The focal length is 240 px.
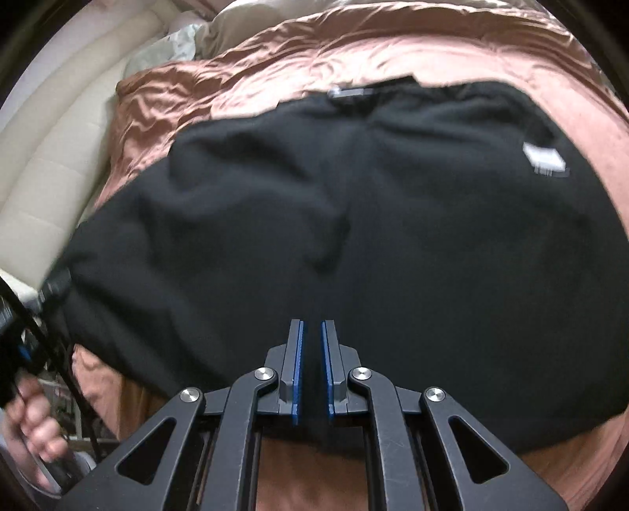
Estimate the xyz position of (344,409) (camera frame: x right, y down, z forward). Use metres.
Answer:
(0.009, 0.042, 0.064)

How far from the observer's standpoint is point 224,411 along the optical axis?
0.187 feet

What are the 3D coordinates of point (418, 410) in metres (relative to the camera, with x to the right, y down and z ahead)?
(0.031, 0.043, 0.061)

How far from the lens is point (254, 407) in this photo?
2.38 inches

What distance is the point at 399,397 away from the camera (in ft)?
0.221

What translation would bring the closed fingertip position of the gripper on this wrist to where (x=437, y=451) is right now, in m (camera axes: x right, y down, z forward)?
(0.031, 0.010, -0.085)

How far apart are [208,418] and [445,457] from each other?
0.066m

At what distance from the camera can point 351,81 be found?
0.322 meters

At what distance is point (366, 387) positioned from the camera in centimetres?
6.8

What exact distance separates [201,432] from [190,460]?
0.041 feet

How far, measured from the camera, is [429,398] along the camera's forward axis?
60 mm

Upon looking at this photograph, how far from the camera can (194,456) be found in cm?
4.7

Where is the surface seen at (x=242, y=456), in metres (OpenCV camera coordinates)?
(-0.016, 0.043, 0.043)

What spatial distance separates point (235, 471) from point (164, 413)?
3.0 cm

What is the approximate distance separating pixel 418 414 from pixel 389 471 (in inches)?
1.02

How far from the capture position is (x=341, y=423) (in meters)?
0.065

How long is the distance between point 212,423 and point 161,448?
0.062 ft

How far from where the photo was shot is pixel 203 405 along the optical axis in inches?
2.36

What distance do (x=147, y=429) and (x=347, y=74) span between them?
0.496 m
